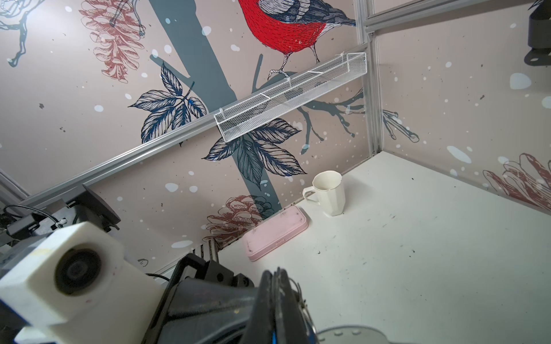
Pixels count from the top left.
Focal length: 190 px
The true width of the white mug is 108 millimetres.
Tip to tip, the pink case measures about 196 millimetres.
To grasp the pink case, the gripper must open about 85 millimetres.
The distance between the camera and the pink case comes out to 577 millimetres.
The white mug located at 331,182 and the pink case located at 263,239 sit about 260 millimetres from each other.
